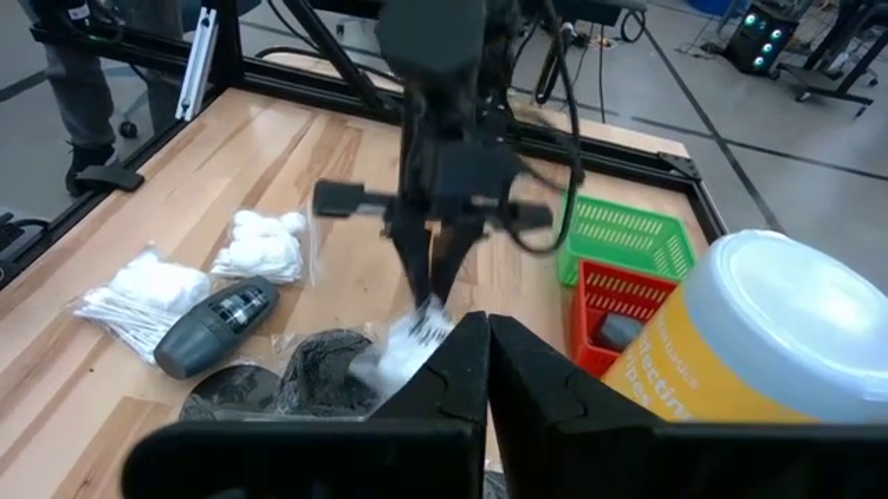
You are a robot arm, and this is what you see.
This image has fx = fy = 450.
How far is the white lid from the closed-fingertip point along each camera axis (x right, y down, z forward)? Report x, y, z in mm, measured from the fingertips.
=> (150, 23, 94)
